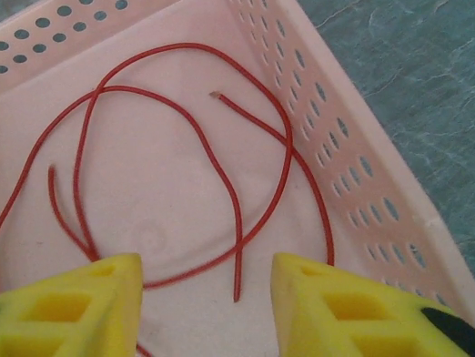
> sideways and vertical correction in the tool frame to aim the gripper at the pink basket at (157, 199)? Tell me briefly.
It's 0.028 meters left and 0.047 meters down.
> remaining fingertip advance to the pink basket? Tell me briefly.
0.094 meters.
